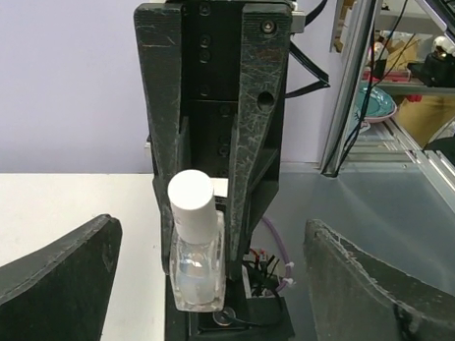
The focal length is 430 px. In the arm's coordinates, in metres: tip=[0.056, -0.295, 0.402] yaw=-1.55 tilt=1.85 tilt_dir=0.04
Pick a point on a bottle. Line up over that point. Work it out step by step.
Bottle: pixel (196, 258)
Where the gripper would land: (209, 226)
Error right in the image ≈ -0.004 m
Error up in the image ≈ 0.005 m, after correcting for the viewing angle (in raw pixels, the point is below the landing spot)
Image right, in the arm's axes = (cos(yaw), sin(yaw)) = (cos(-1.55), sin(-1.55)) = (0.021, -1.000)
Image up, in the arm's axes = (-sin(yaw), cos(yaw)) = (1.000, 0.021)
Move = error right × image right + error up × image up = -0.004 × (0.021, -1.000) + 0.005 × (1.000, 0.021) = (0.005, 0.004) m
New position = tip + move = (0.056, -0.295) + (0.005, 0.004) = (0.061, -0.291) m
Distance to move = √(0.005² + 0.004²) = 0.006 m
Lined up before moving (within 0.02 m)? 0.006 < 0.02, so yes
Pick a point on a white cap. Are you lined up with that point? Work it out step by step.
White cap: pixel (190, 187)
Where the gripper would land: (209, 226)
Error right in the image ≈ -0.008 m
Error up in the image ≈ 0.006 m
Image right, in the arm's axes = (cos(yaw), sin(yaw)) = (cos(-1.55), sin(-1.55)) = (0.021, -1.000)
Image up, in the arm's axes = (-sin(yaw), cos(yaw)) = (1.000, 0.021)
Move = error right × image right + error up × image up = -0.008 × (0.021, -1.000) + 0.006 × (1.000, 0.021) = (0.006, 0.008) m
New position = tip + move = (0.056, -0.295) + (0.006, 0.008) = (0.062, -0.287) m
Distance to move = √(0.006² + 0.008²) = 0.010 m
Lined up (within 0.02 m)? 0.010 < 0.02, so yes
